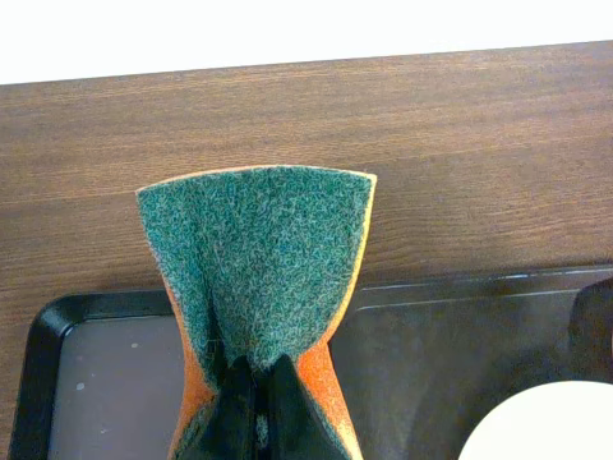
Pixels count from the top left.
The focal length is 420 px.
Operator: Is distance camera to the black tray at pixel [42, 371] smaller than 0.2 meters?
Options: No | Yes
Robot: No
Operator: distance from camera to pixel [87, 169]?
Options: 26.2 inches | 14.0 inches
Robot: 14.0 inches
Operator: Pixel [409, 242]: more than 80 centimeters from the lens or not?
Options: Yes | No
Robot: No
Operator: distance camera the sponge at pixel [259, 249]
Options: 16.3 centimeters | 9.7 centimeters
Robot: 9.7 centimeters
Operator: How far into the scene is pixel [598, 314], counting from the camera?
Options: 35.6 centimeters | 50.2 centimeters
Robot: 35.6 centimeters
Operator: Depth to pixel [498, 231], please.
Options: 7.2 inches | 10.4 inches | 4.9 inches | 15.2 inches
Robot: 15.2 inches
